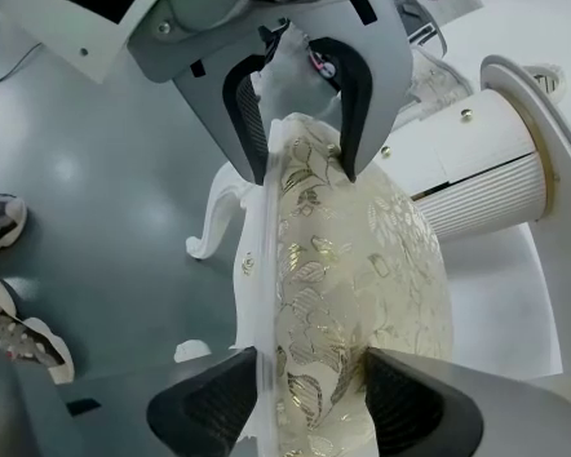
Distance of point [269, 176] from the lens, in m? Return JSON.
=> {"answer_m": 0.099}
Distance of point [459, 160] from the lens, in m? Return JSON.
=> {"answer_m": 0.345}
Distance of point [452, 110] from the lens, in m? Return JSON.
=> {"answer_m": 0.385}
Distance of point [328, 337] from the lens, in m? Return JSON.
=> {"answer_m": 0.074}
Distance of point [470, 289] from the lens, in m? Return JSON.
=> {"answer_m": 0.556}
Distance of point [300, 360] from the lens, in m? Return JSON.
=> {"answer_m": 0.070}
